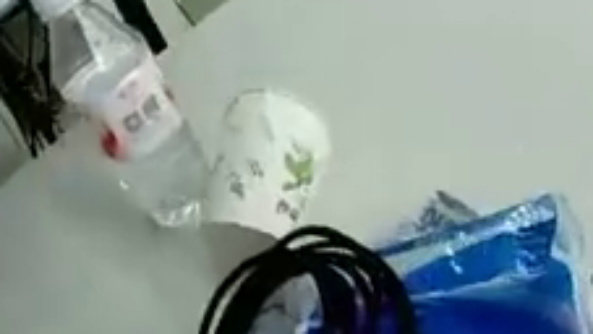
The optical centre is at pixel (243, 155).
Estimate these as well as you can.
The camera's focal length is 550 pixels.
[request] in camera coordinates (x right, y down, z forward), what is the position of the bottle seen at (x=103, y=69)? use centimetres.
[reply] (-8.9, -3.5, 29.2)
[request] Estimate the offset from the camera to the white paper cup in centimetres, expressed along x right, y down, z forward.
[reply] (0.3, 0.5, 29.1)
